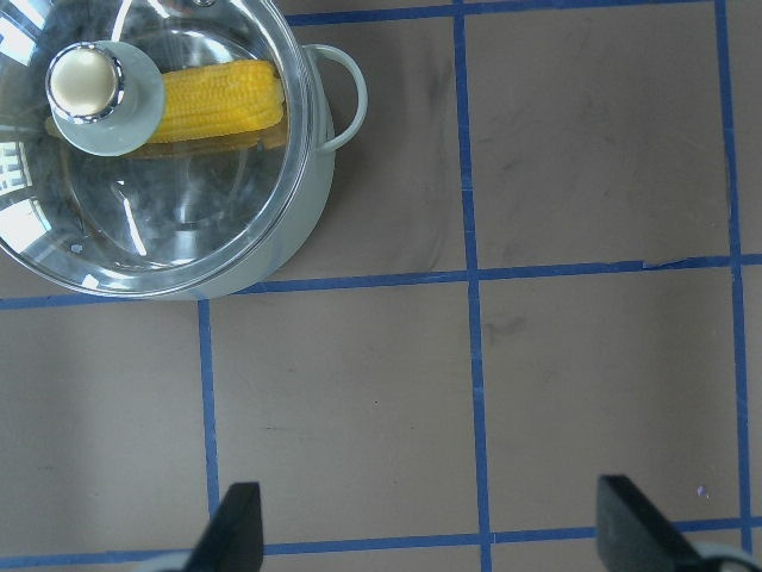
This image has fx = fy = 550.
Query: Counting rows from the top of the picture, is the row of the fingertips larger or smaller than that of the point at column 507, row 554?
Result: The row number is smaller for the fingertips.
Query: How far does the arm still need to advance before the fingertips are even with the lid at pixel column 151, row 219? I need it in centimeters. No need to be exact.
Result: It's 29 cm.
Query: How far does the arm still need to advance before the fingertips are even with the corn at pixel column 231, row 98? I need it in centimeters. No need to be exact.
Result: It's 25 cm.
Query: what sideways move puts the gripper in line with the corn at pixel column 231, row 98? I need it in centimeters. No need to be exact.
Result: That's 12 cm left.
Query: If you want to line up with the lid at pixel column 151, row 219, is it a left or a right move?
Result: Left, judging by the image.
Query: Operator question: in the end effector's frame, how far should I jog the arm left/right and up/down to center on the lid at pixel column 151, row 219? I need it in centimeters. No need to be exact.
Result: Go 20 cm left and 8 cm up.
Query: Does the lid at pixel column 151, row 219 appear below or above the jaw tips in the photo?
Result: In the photo, the lid at pixel column 151, row 219 is above the jaw tips.
